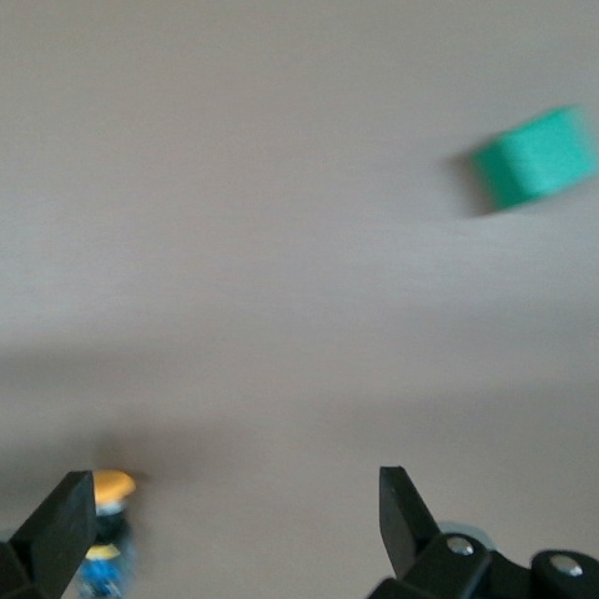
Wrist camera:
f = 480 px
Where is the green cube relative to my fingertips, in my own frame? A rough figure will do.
It's 8 in to the right, 5 in up and 6 in forward.
